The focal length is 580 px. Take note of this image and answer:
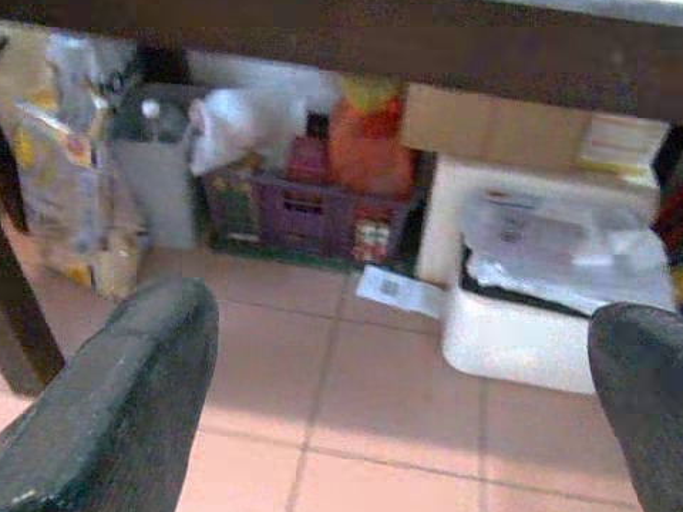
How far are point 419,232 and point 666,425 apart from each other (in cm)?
119.0

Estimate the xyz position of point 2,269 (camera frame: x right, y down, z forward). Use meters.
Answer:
(-0.448, 0.019, 0.779)

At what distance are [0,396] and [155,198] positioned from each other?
419 mm

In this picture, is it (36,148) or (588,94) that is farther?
(36,148)

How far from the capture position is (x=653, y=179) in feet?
3.148

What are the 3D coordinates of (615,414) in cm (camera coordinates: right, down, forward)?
(4.6, 2.6, 9.2)

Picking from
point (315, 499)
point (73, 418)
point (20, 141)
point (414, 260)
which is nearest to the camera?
point (73, 418)

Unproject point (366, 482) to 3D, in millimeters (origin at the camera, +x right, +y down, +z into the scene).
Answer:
(39, 353, 880)

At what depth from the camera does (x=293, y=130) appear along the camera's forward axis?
3.630ft

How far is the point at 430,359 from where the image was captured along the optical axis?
1051 millimetres

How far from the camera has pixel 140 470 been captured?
0.068 meters

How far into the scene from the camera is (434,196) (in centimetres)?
103.0

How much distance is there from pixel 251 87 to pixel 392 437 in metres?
0.709

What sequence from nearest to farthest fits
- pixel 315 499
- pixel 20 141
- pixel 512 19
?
pixel 512 19
pixel 315 499
pixel 20 141

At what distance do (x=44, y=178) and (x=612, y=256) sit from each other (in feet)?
3.118

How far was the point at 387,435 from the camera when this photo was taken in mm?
937

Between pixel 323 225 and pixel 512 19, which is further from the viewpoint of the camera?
pixel 323 225

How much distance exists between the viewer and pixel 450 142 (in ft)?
3.133

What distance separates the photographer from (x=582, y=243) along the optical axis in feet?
2.965

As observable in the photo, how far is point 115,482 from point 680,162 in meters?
1.197

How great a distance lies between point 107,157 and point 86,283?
30.1cm

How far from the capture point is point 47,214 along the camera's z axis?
1077 millimetres
